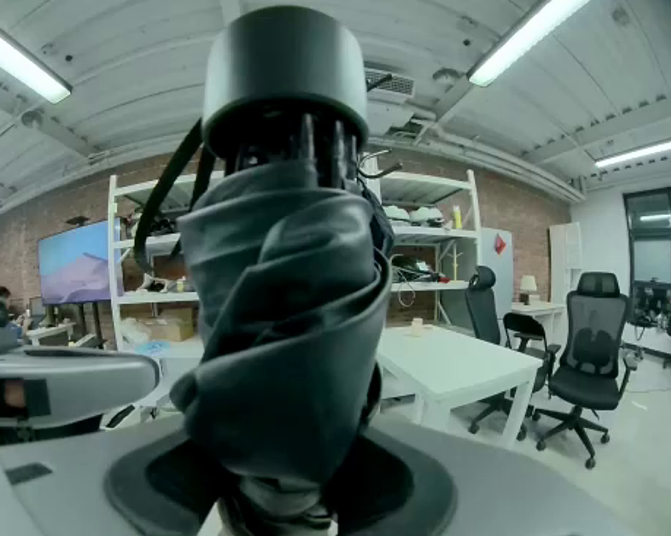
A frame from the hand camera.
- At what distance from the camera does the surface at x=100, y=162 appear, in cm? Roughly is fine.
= 151
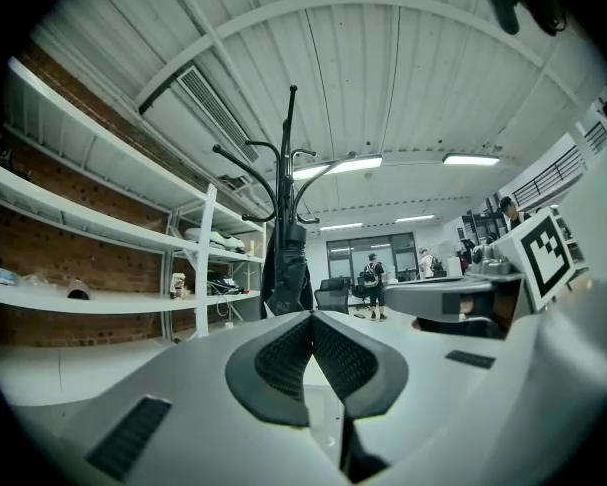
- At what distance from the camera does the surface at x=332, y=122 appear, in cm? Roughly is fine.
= 146
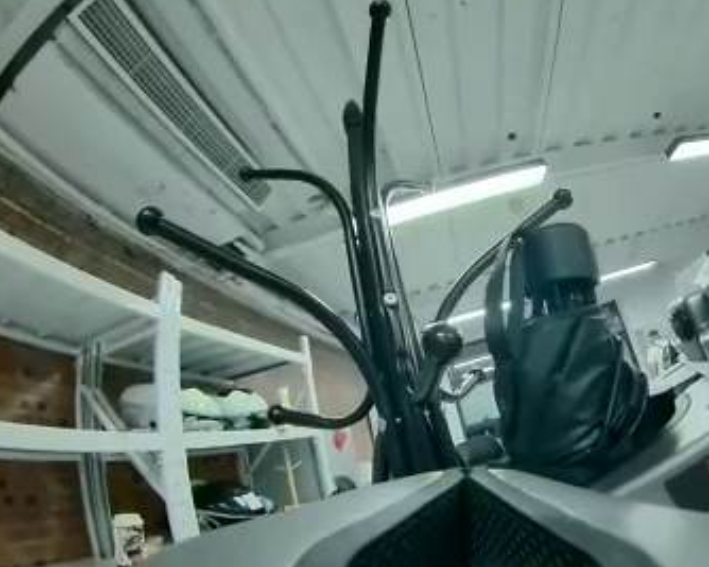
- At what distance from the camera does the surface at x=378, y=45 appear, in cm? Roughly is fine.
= 29
